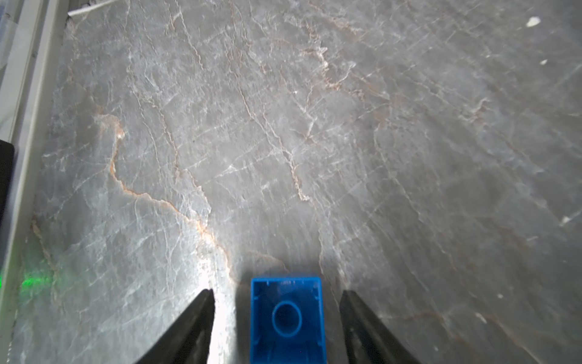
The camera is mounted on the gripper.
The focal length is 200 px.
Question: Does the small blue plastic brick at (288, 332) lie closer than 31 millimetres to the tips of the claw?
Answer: Yes.

